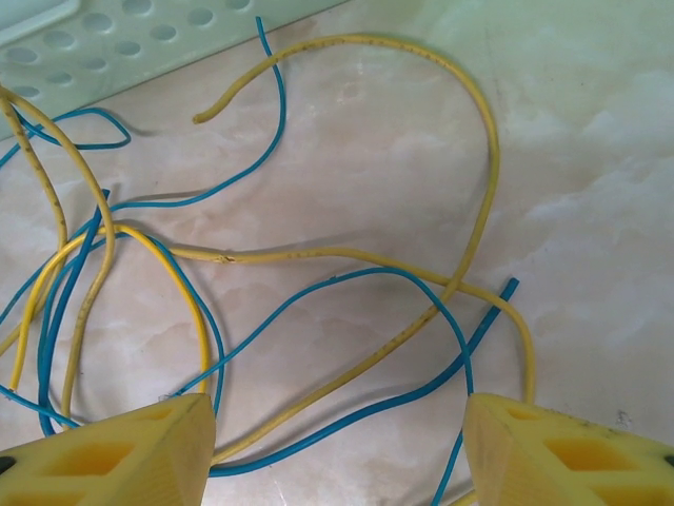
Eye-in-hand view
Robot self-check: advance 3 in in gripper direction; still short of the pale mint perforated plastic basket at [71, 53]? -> Yes.
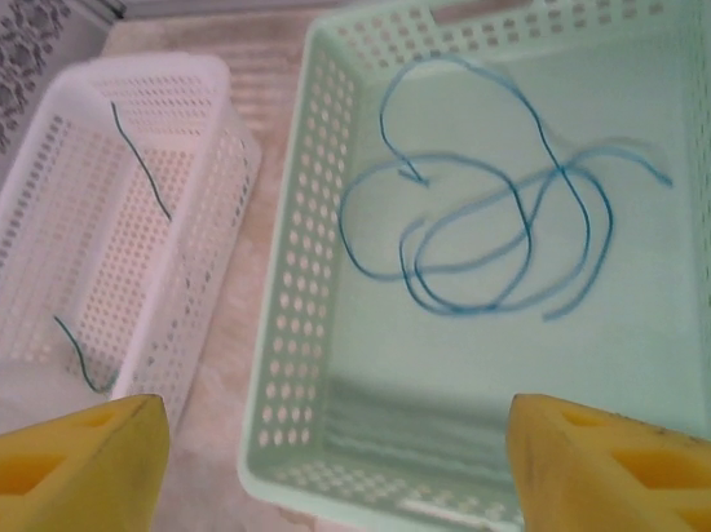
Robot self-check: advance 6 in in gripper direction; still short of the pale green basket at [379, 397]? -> Yes.
